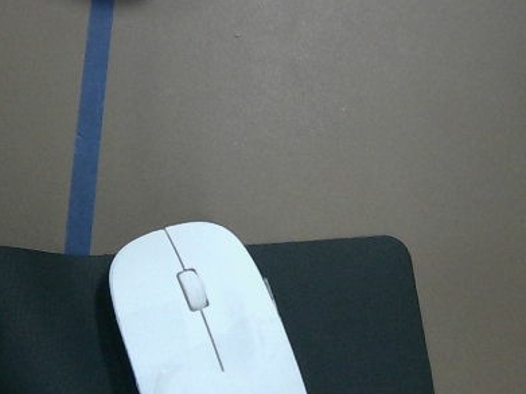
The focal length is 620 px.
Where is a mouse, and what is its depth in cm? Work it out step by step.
Pixel: (219, 383)
Endpoints: (136, 385), (288, 339)
Apparent size = √((288 − 136)² + (385 − 339)²) = 159 px
True size ≈ 5.7 cm
Depth = focal length × true size ÷ apparent size = 620 × 5.7 ÷ 159 = 22.2 cm
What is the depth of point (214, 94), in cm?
27.6
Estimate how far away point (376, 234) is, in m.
0.27
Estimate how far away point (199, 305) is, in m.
0.22
